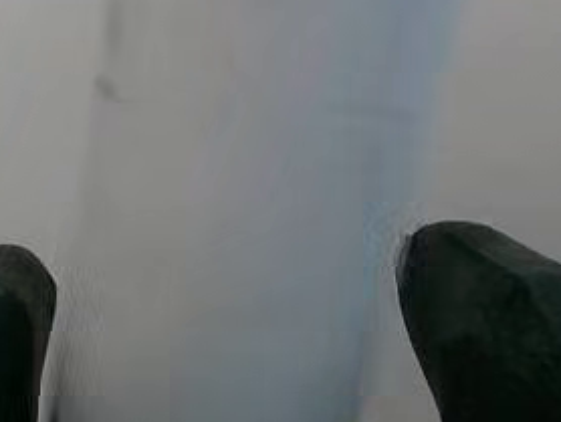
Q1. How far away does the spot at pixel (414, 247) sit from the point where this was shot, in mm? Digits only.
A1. 104

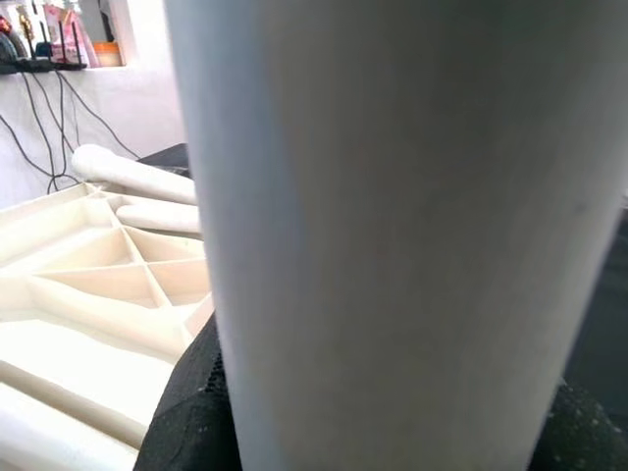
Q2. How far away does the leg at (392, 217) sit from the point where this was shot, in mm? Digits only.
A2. 56

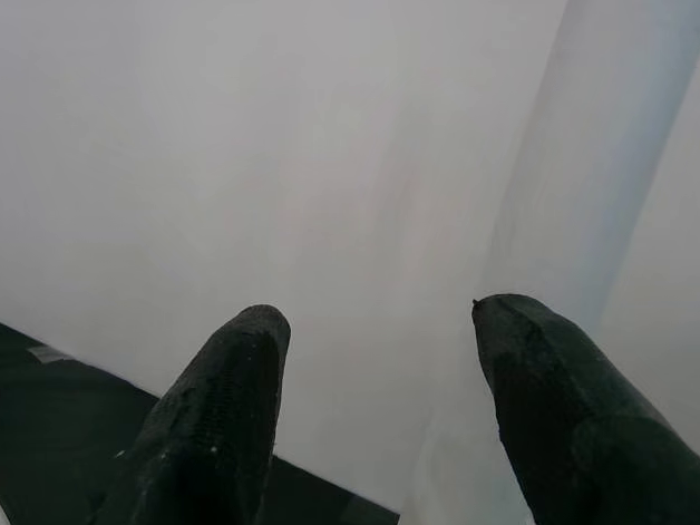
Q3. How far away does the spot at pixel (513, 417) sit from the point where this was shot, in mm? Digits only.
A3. 77

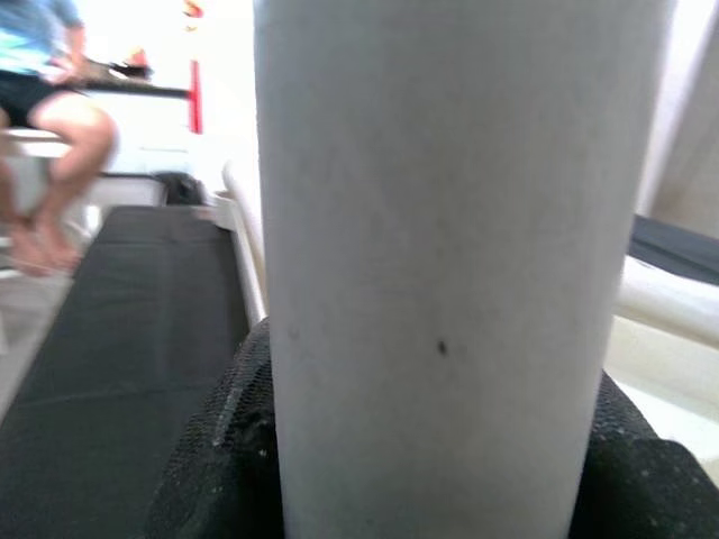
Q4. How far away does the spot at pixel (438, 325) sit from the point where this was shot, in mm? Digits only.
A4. 58

